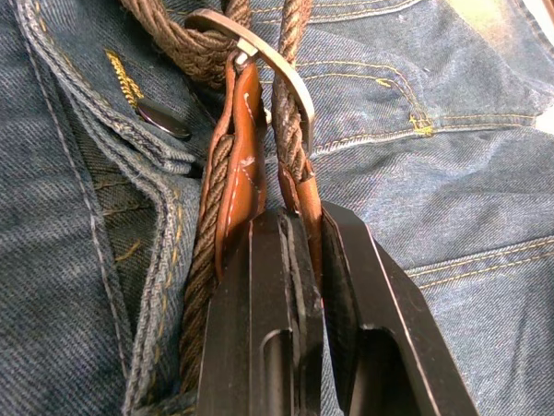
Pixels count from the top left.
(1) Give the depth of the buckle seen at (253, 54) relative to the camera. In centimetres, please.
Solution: Around 8.2 centimetres.
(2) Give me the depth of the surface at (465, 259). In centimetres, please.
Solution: 13.5 centimetres, roughly.
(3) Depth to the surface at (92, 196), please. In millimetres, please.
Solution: 92 millimetres or so.
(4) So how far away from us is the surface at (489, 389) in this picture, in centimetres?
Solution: About 12.8 centimetres.
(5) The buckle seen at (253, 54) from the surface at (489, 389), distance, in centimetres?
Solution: 13.5 centimetres or so.
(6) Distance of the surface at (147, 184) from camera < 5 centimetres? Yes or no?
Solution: no
